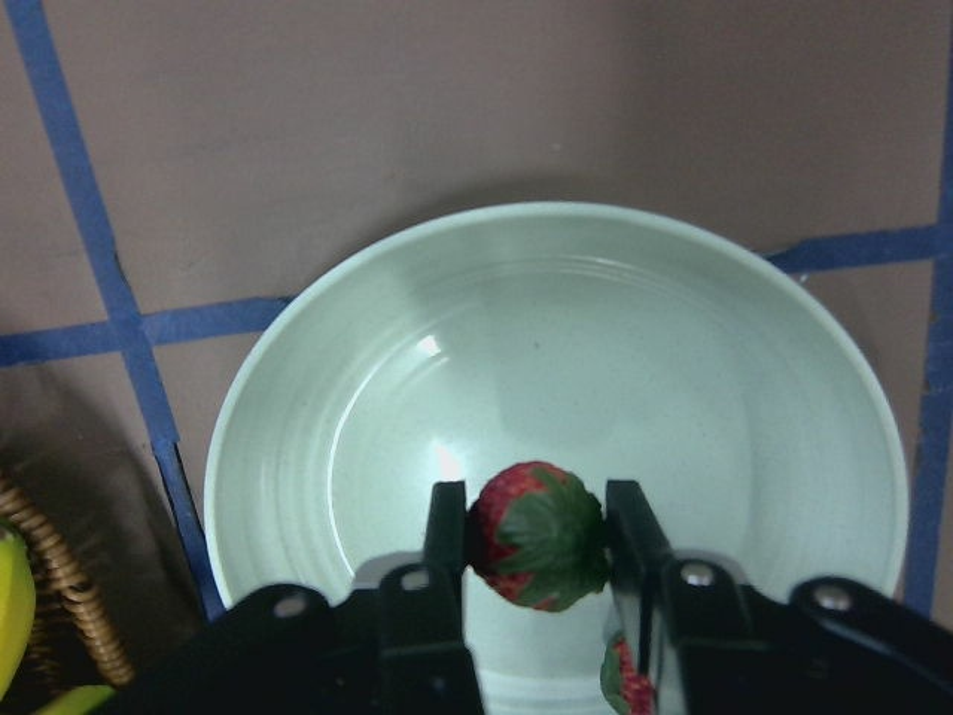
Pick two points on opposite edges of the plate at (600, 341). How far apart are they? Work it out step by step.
True span ≈ 17.1 cm
Opposite edges: (224, 404), (884, 398)
Span in pixels = √((884 - 224)² + (404 - 398)²) = 660 px
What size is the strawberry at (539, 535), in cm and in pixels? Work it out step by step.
True span ≈ 3.1 cm
Opposite edges: (539, 462), (539, 608)
Span in pixels = 608 - 462 = 146 px
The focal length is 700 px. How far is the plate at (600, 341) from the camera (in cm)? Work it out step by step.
Distance from the camera = focal length · true span / span in pixels = 700 · 17.1 / 660 = 18.1 cm
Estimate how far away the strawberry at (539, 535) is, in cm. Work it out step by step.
Distance from the camera = focal length · true span / span in pixels = 700 · 3.1 / 146 = 14.9 cm
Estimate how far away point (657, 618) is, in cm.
11.3
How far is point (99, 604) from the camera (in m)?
0.199
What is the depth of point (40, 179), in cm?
19.4
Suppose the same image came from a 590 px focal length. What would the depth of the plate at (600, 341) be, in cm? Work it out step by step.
Distance from the camera = focal length · true span / span in pixels = 590 · 17.1 / 660 = 15.3 cm
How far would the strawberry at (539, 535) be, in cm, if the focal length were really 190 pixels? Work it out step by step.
Distance from the camera = focal length · true span / span in pixels = 190 · 3.1 / 146 = 4.0 cm
